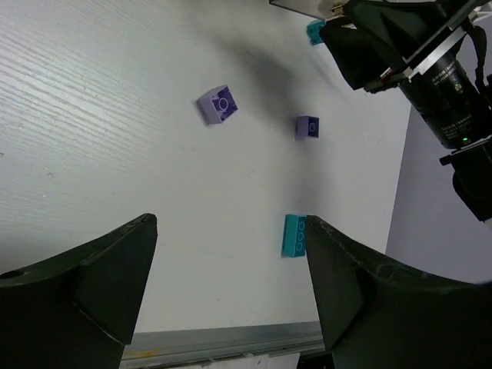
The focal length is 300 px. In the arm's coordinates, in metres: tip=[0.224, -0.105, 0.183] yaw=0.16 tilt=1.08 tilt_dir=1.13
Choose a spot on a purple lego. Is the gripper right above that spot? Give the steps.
Purple lego: at (217, 104)
Where the gripper would land: (95, 197)
Error right in the image: about 0.122 m
Error up in the image: about 0.096 m
Image right, in the arm's axes = (cos(yaw), sin(yaw)) = (cos(0.16), sin(0.16)) = (0.987, 0.159)
Image up, in the arm's axes = (-sin(yaw), cos(yaw)) = (-0.159, 0.987)
Move = error right * image right + error up * image up = 0.122 * (0.987, 0.159) + 0.096 * (-0.159, 0.987) = (0.105, 0.114) m
New position = tip + move = (0.224, -0.105) + (0.105, 0.114) = (0.329, 0.009) m
Distance to move = sqrt(0.105^2 + 0.114^2) = 0.155 m
Lined up (within 0.02 m)? 0.155 >= 0.02, so no
